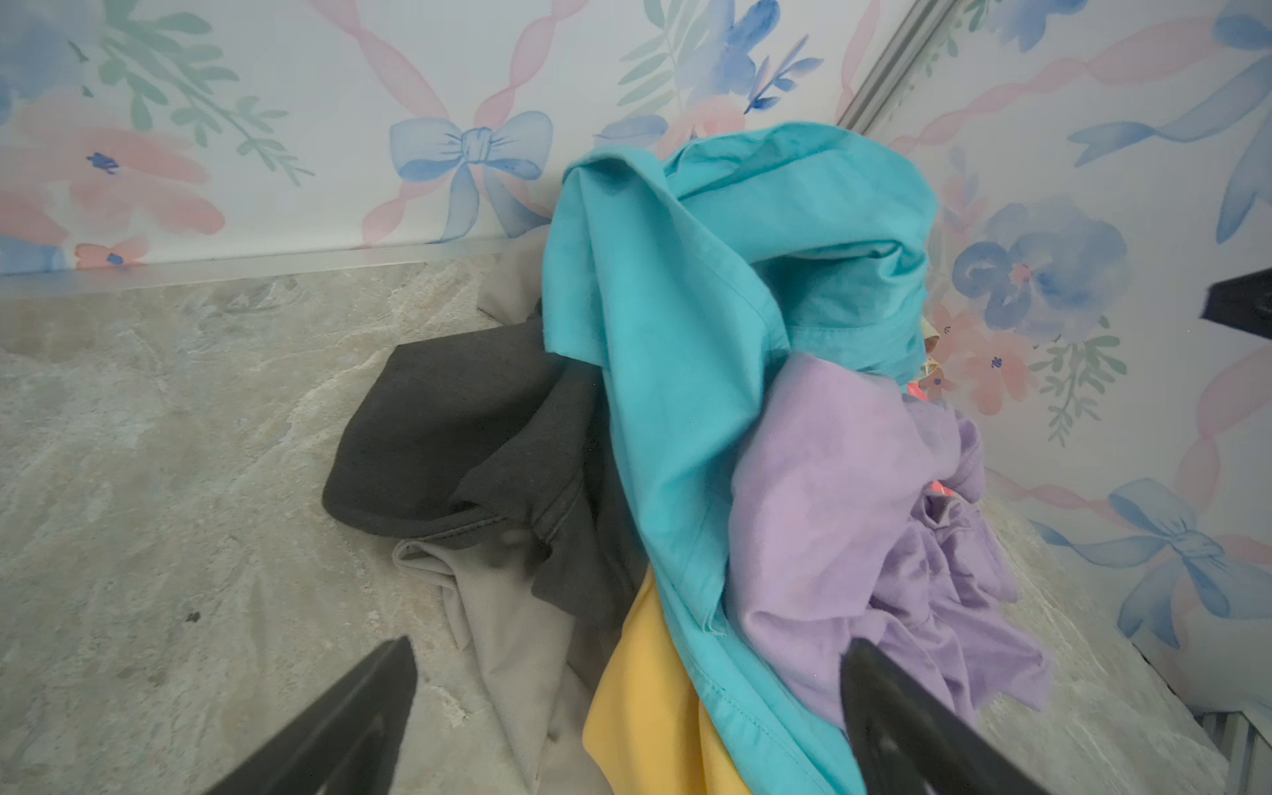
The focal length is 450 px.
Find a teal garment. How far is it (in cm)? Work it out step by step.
Location: (713, 307)
Endpoints: (703, 702), (748, 132)
Apparent size = sqrt((748 - 703)^2 + (702 - 132)^2) = 572 px
True size: about 30.2 cm
Depth = focal length * true size / apparent size = 450 * 30.2 / 572 = 23.8 cm
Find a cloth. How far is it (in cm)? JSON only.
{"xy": [858, 556], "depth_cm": 24.4}
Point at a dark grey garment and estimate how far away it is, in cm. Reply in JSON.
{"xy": [474, 442], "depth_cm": 28.4}
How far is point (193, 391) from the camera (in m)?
0.28
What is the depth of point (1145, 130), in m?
0.42
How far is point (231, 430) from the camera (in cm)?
28.0
